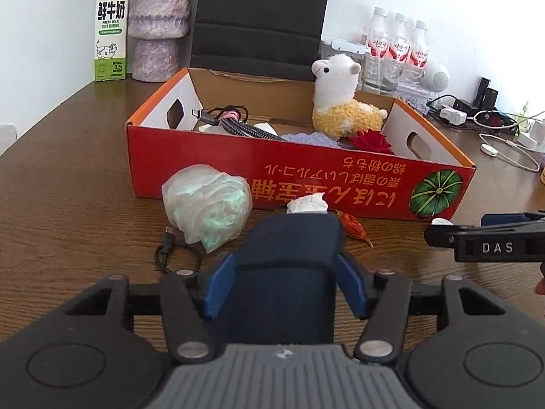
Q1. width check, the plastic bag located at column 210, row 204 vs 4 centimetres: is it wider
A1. yes

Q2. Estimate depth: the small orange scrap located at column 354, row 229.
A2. It's roughly 26.2 centimetres from the lens.

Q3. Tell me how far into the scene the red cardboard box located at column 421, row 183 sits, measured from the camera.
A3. The camera is 27.5 centimetres from the red cardboard box located at column 421, row 183.

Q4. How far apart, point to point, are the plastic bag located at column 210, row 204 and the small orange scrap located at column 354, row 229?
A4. About 12.6 centimetres apart.

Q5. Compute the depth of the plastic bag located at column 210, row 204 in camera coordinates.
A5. About 20.5 centimetres.

